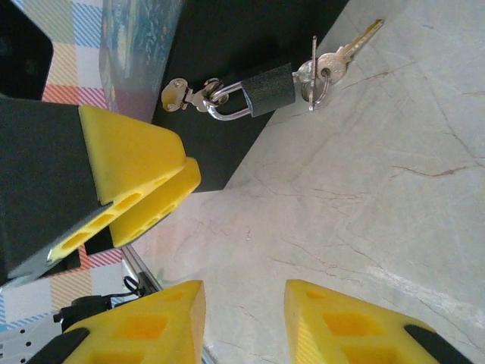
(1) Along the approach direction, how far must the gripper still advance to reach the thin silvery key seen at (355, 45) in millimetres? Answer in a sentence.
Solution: Along the gripper's pointing direction, the thin silvery key seen at (355, 45) lies ahead of the fingertips by 99 millimeters.
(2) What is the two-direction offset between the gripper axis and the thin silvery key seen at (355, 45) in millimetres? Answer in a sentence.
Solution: The planar move that aligns the end effector with the thin silvery key seen at (355, 45) is 58 millimeters to the right and 69 millimeters up.
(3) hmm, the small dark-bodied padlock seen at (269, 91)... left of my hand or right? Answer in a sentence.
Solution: In this image, the small dark-bodied padlock seen at (269, 91) sits on the gripper's right.
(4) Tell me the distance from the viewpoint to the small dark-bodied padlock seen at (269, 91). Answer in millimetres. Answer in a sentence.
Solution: The distance from the camera to the small dark-bodied padlock seen at (269, 91) comes out to 158 millimeters.
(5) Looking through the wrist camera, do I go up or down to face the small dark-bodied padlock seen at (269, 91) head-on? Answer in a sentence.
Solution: As shown by the wrist cam, the gripper reaches the small dark-bodied padlock seen at (269, 91) in aim by moving up.
